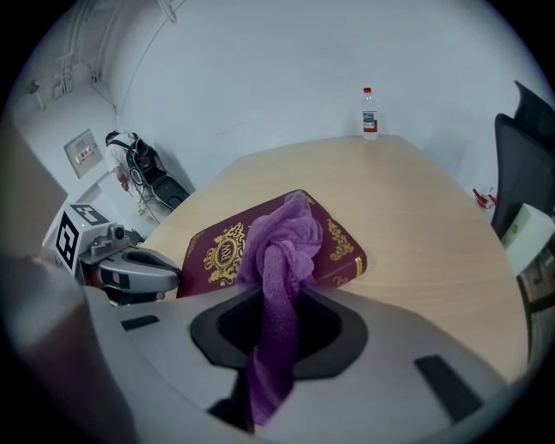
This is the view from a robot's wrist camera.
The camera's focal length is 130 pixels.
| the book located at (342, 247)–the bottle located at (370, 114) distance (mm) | 642 |
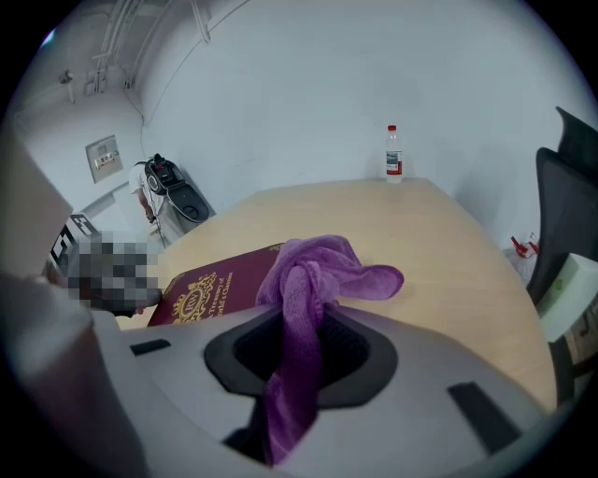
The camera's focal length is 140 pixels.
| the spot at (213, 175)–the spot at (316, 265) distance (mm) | 1361 |
